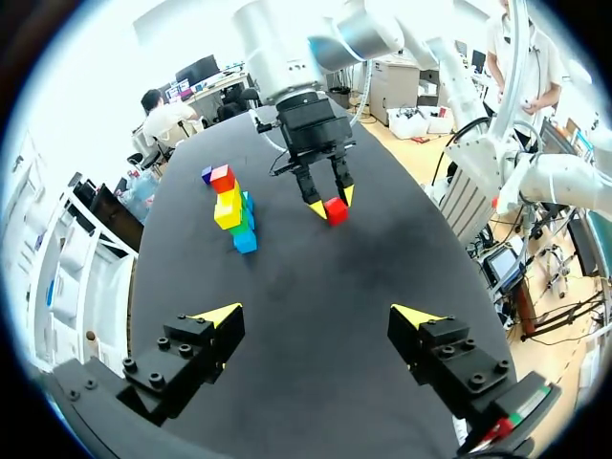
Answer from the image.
Question: Where along the depth axis is the point at (464, 272), counting from the camera? No need to be exact.
Answer: Depth: 0.26 m.

Question: Where along the depth axis is the point at (473, 154), counting from the camera? No need to be exact.
Answer: Depth: 0.40 m.

Question: Where along the depth axis is the point at (360, 327), counting from the camera? No need to be exact.
Answer: Depth: 0.25 m.

Question: Where along the depth axis is the point at (181, 278), counting from the camera? No need to be exact.
Answer: Depth: 0.32 m.

Question: Where along the depth axis is the point at (366, 249), counting from the camera? No need to be exact.
Answer: Depth: 0.31 m.

Question: Where along the depth axis is the point at (443, 145), counting from the camera? No need to be exact.
Answer: Depth: 1.63 m.

